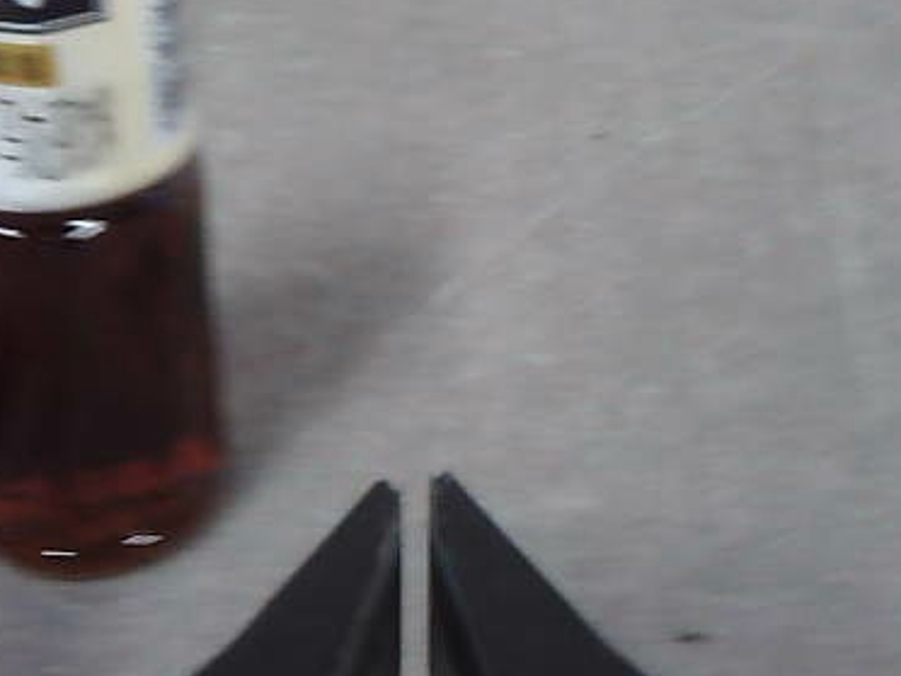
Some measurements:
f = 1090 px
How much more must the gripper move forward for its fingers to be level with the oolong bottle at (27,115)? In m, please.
0.065

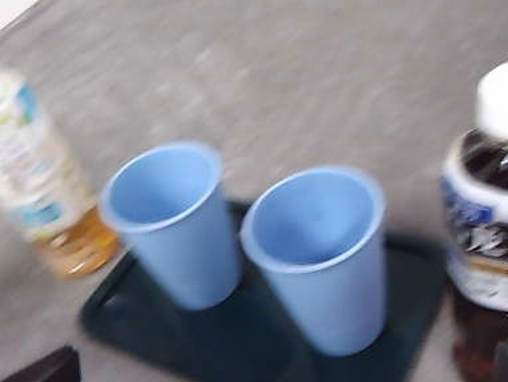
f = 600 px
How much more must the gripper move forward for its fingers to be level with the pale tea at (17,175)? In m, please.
0.329

